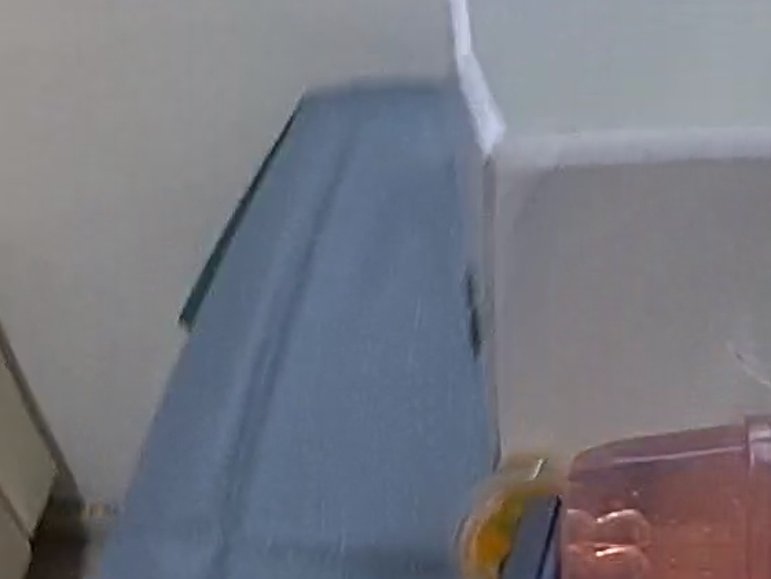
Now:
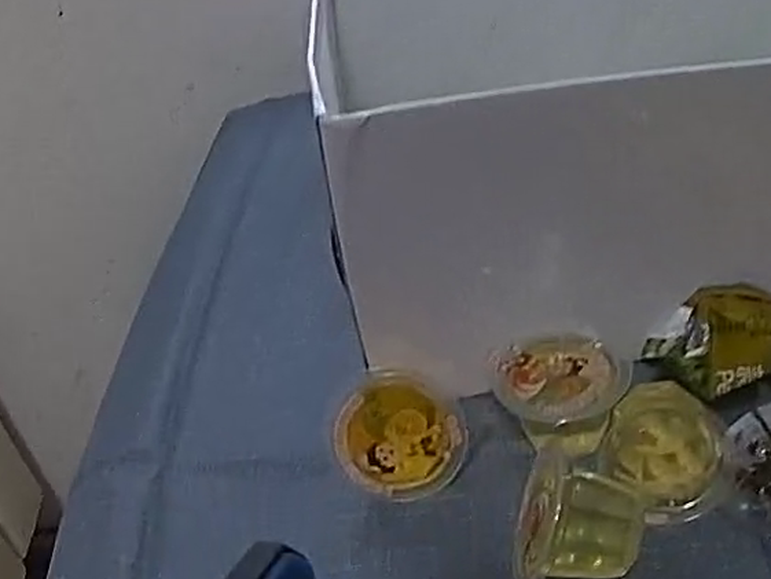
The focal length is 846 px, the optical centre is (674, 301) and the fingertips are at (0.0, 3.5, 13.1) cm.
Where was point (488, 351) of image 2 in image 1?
[651, 434]
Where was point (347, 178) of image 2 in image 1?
[518, 225]
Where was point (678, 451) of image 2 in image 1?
out of view
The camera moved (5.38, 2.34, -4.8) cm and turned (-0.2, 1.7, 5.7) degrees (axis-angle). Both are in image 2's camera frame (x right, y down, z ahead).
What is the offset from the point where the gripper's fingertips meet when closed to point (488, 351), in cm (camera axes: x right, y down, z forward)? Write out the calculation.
Match in image 1: (651, 434)
Lens distortion: small
Without the rotation = (651, 434) rotated by (0.2, -1.7, -5.7) degrees = (639, 434)
Shift in x = 639 - 488 = 151 px
Pixels from centre = 639 - 674 = -35 px
Depth = (focal length * move right - pixels from centre * move ahead) / shift = (846 * 5.38 - (-35) * (-4.8)) / 151 = (4551.48 - 168) / 151 = 4383.48 / 151 = 29.0 cm
Right of the camera ~ -6.5 cm
Down from the camera ~ 1.8 cm
From the fingertips = (right, down, depth) - fingertips = (-6.5, 1.8, 29.0) - (0.0, 3.5, 13.1) = (-6.5, -1.7, 15.9) cm
Would closing now pinch that exact spot? no
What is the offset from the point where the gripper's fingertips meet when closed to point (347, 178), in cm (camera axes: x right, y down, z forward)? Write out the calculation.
Match in image 1: (518, 225)
Lens distortion: too large to triangulate
Estimated depth ~ 23.1 cm
Right of the camera ~ -9.5 cm
Down from the camera ~ -3.6 cm
From the fingertips = (right, down, depth) - fingertips = (-9.5, -3.6, 23.1) - (0.0, 3.5, 13.1) = (-9.5, -7.1, 10.0) cm
Would closing now pinch that exact spot? no
